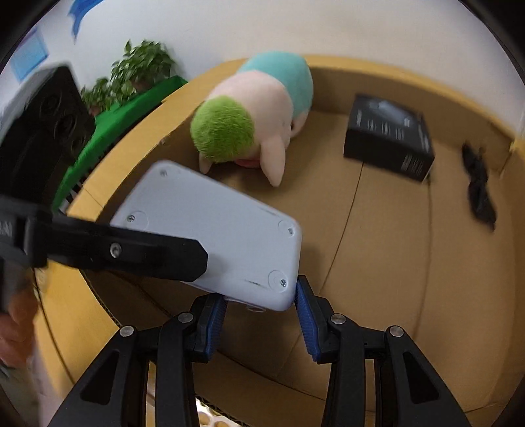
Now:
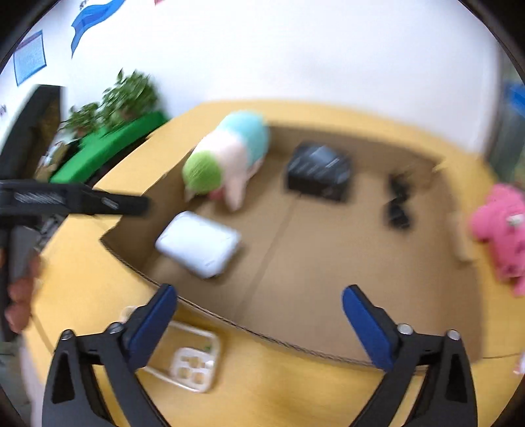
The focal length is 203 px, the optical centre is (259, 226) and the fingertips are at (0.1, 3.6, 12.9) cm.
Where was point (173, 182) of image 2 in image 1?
[179, 148]
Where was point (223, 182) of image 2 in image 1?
[257, 142]
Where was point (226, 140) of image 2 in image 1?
[255, 81]
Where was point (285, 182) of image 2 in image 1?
[342, 147]
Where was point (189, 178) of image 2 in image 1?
[200, 139]
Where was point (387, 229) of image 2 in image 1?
[473, 220]
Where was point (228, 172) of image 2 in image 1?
[263, 127]
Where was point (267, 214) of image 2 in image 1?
[324, 194]
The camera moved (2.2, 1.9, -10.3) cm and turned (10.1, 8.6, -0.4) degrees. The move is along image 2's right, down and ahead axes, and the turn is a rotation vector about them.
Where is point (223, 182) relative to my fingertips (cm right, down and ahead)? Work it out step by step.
Match in image 1: (257, 142)
Lens distortion: small
Corrected for the turn = (257, 142) rotated by (-10.1, -8.6, 0.4) degrees = (228, 181)
Shift in x = 228 - 223 = 5 px, too small to triangulate
Depth by eye ≈ 28.1 cm
Right of the camera ≈ -5.1 cm
Down from the camera ≈ -6.3 cm
Offset = (right, down, depth) - fingertips = (-5.1, -6.3, 28.1) - (0.1, 3.6, 12.9) = (-5.2, -9.9, 15.2) cm
Between the fingers? no
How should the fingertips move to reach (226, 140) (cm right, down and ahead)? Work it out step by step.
Match in image 1: (255, 81)
Lens distortion: too large to triangulate
Depth by eye ≈ 28.1 cm
Right of the camera ≈ -5.0 cm
Down from the camera ≈ -13.0 cm
Offset = (right, down, depth) - fingertips = (-5.0, -13.0, 28.1) - (0.1, 3.6, 12.9) = (-5.1, -16.6, 15.2) cm
Between the fingers? no
